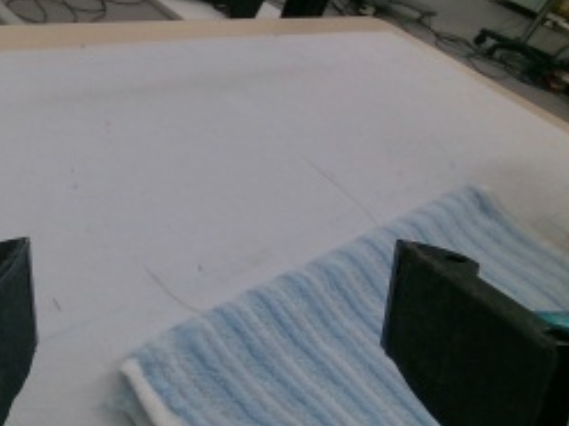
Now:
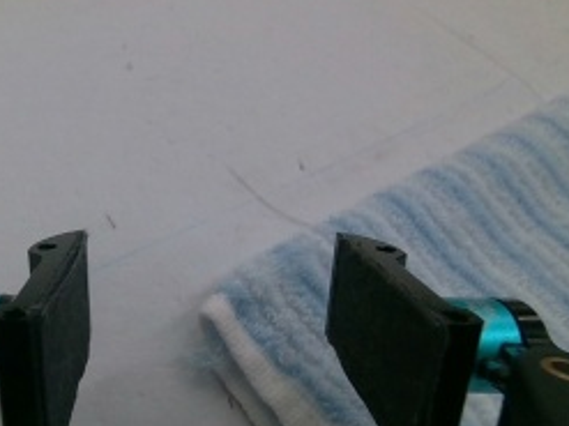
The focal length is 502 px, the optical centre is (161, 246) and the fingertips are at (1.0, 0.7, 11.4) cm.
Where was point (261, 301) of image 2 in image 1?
[162, 364]
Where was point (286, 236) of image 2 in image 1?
[183, 319]
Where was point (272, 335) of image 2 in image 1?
[168, 387]
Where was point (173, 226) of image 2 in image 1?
[103, 309]
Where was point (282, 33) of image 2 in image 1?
[193, 165]
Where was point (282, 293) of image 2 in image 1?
[176, 358]
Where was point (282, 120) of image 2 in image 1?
[187, 233]
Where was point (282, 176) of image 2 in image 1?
[185, 275]
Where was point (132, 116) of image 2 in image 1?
[76, 225]
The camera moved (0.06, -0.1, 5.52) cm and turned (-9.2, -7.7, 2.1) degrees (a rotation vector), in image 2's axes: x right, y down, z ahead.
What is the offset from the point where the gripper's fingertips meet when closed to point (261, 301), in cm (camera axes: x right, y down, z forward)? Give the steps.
Same point in image 1: (162, 364)
Lens distortion: small
With the camera's turn undone = (162, 364) rotated by (9.2, 7.7, -2.1) degrees = (232, 281)
Parallax in x = 232 - 261 = -29 px
Pixels from centre = 232 - 161 = 71 px
Depth = (focal length * move right - pixels from centre * move ahead) / parallax = (502 * 0.06 - 71 * 5.52) / (-29) = (30.12 - 391.92) / (-29) = -361.8 / (-29) = 12.5 cm
Right of the camera = (x - centre x) * depth / focal length = (261 - 161) * 12.5 / 502 = 2.5 cm
Down from the camera = (y - centre y) * depth / focal length = (301 - 246) * 12.5 / 502 = 1.4 cm
From the fingertips = (right, down, depth) - fingertips = (2.5, 1.4, 12.5) - (1.0, 0.7, 11.4) = (1.5, 0.7, 1.1) cm
If I closed now, would that point be between the fingertips? maybe
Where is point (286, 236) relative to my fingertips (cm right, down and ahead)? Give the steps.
Same point in image 1: (183, 319)
Lens distortion: small
With the camera's turn undone = (183, 319) rotated by (9.2, 7.7, -2.1) degrees = (252, 236)
Parallax in x = 252 - 286 = -34 px
Pixels from centre = 252 - 161 = 91 px
Depth = (focal length * move right - pixels from centre * move ahead) / parallax = (502 * 0.06 - 91 * 5.52) / (-34) = (30.12 - 502.32) / (-34) = -472.2 / (-34) = 13.9 cm
Right of the camera = (x - centre x) * depth / focal length = (286 - 161) * 13.9 / 502 = 3.5 cm
Down from the camera = (y - centre y) * depth / focal length = (236 - 246) * 13.9 / 502 = -0.3 cm
From the fingertips = (right, down, depth) - fingertips = (3.5, -0.3, 13.9) - (1.0, 0.7, 11.4) = (2.5, -1.0, 2.5) cm
If I closed now, would that point be between the fingertips? no
